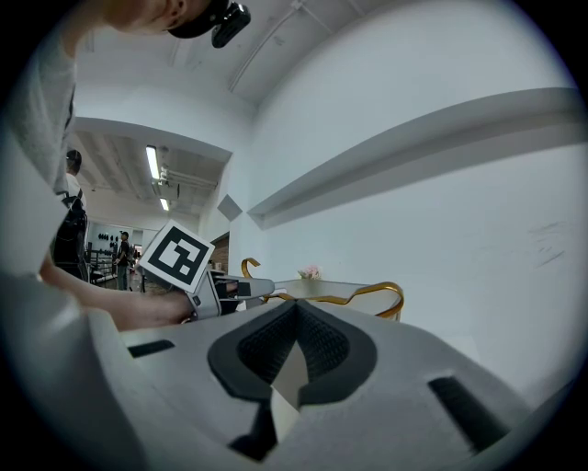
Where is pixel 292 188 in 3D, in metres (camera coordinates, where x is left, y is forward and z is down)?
(0.017, 0.787, -0.257)

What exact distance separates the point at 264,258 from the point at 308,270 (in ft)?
2.06

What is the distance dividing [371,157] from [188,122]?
1625 millimetres

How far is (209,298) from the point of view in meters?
0.12

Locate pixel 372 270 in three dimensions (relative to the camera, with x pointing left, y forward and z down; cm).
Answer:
(-31.8, 51.7, 16.0)

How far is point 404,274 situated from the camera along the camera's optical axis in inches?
16.65

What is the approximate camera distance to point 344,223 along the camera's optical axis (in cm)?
64.0

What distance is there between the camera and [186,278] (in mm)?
111

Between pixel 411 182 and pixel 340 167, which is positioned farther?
pixel 340 167

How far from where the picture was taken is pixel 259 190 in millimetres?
1003

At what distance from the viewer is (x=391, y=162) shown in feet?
1.58

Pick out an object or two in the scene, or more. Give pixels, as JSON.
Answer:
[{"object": "container", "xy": [321, 284]}, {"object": "gold hanger", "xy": [372, 291]}]

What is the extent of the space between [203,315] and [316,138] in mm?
773

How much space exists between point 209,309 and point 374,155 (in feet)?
2.29

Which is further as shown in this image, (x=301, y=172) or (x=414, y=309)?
(x=301, y=172)

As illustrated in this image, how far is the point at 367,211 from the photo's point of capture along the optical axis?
0.56 meters

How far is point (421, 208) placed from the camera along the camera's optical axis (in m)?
0.40
